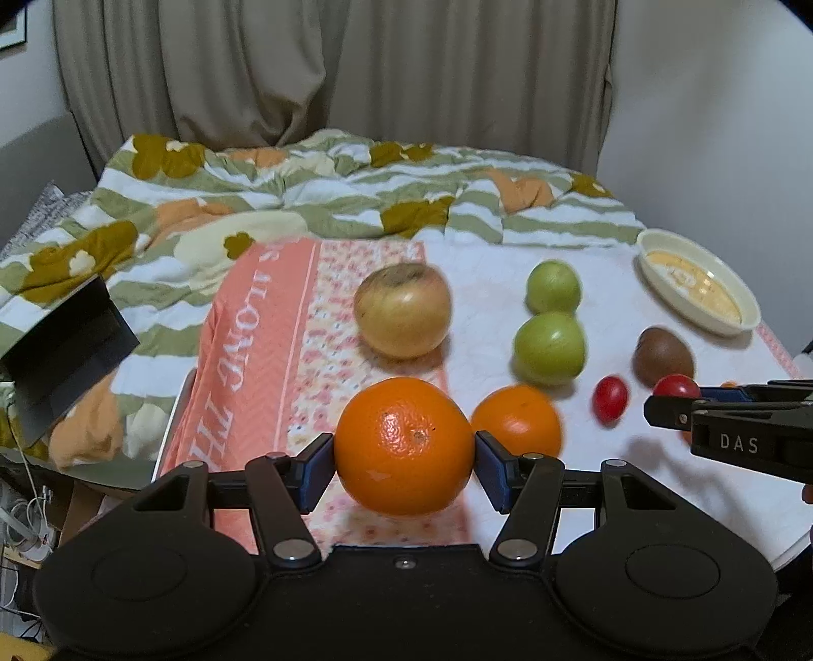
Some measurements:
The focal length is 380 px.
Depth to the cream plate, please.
It's 40.0 centimetres away.
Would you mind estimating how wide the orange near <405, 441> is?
Roughly 5.2 centimetres.
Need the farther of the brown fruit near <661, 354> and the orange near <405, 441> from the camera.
Looks like the brown fruit.
